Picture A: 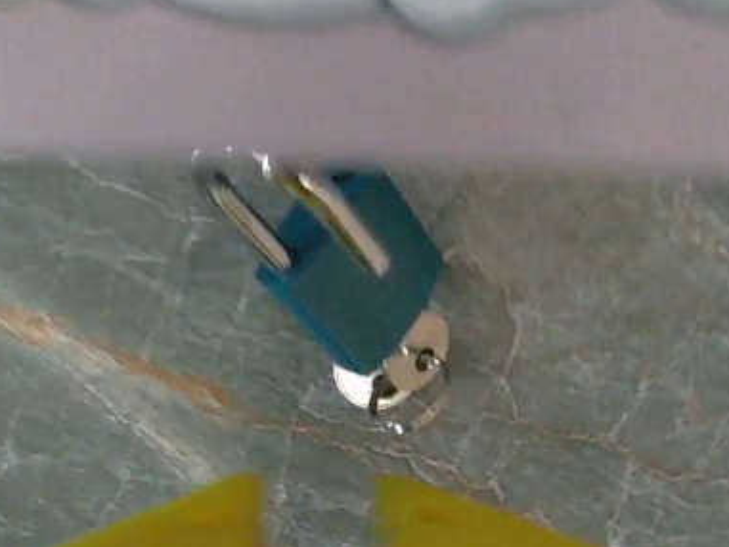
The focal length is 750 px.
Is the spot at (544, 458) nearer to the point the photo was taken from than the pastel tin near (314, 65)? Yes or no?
No
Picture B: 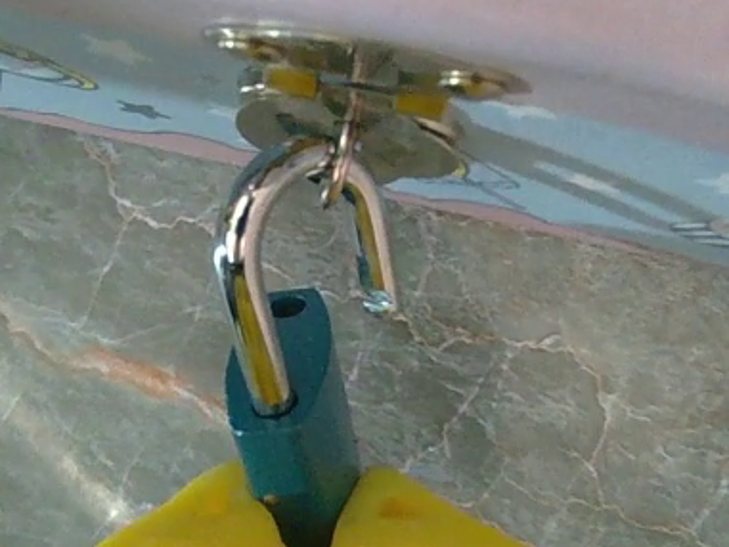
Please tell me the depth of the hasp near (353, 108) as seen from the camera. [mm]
64 mm
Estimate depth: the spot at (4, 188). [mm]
137 mm
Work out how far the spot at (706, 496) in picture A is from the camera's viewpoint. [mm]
142 mm
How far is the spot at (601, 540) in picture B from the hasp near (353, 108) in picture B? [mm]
114 mm
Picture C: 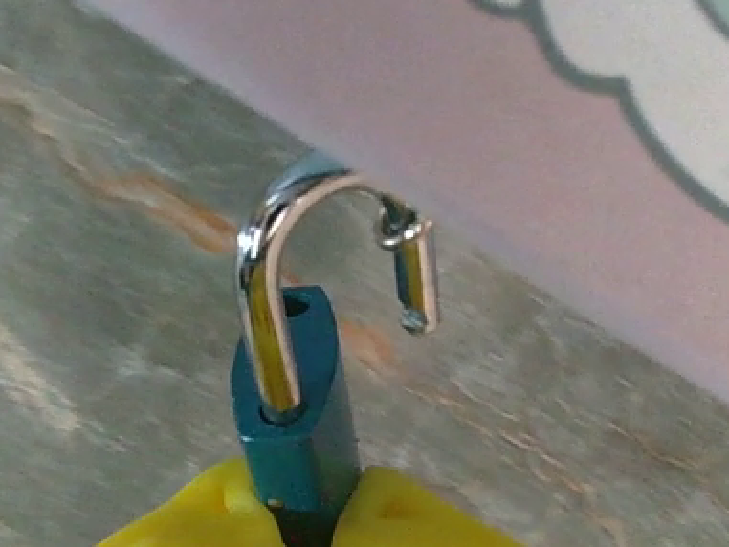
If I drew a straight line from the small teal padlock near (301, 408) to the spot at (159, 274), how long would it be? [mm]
50 mm
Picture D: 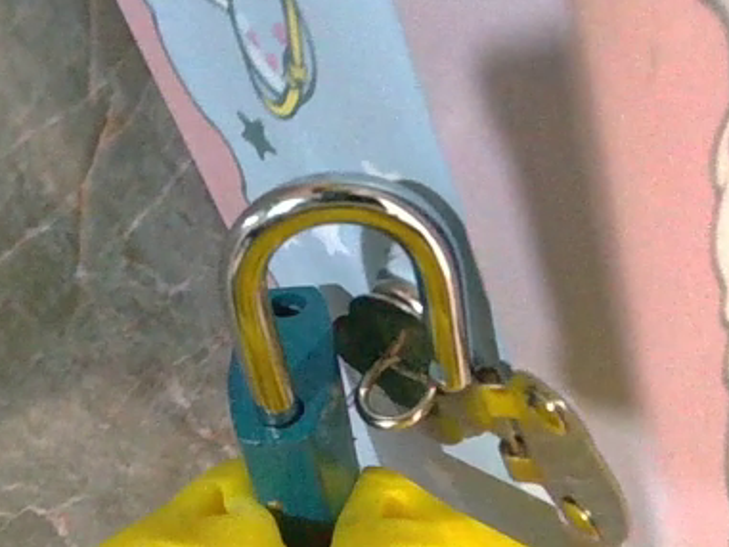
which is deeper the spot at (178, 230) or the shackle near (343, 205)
The spot at (178, 230)
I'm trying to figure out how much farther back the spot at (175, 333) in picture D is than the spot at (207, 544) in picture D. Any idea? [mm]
45 mm
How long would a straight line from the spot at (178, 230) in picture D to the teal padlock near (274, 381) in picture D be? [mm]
47 mm
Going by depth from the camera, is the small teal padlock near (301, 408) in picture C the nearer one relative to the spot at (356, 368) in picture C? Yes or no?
Yes
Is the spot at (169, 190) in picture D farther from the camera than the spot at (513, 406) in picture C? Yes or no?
No
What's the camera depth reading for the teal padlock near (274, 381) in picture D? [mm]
70 mm
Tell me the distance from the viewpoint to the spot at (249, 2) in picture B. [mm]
46 mm
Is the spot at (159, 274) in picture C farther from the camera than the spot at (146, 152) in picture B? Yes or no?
No
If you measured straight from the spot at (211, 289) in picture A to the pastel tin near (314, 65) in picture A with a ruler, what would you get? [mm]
84 mm
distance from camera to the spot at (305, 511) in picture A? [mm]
139 mm
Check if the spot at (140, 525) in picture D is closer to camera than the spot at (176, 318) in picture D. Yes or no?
Yes
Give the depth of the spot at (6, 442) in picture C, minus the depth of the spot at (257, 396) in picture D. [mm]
47 mm
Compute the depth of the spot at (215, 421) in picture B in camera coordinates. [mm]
142 mm
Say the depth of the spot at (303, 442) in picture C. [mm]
72 mm
